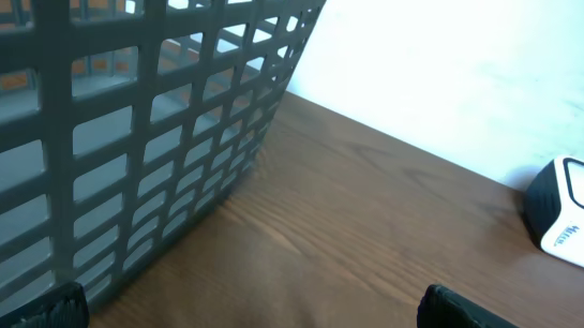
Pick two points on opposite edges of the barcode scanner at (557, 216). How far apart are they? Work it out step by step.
Physical size: about 13.0 cm
Endpoints: (557, 157), (557, 257)
Apparent size = 257 - 157 = 100 px
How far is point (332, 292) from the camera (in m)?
0.303
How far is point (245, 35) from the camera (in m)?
0.170
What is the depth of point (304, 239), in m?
0.342
